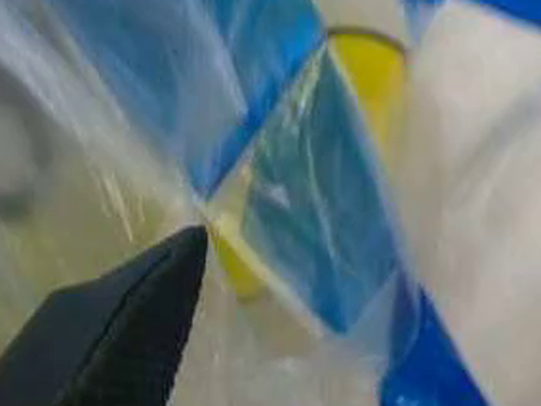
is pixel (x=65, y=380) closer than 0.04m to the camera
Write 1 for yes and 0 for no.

0

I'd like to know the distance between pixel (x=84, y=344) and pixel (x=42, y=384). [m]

0.008m

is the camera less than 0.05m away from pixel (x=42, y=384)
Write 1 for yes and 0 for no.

0

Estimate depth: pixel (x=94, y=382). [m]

0.090m

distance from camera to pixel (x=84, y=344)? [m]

0.093m

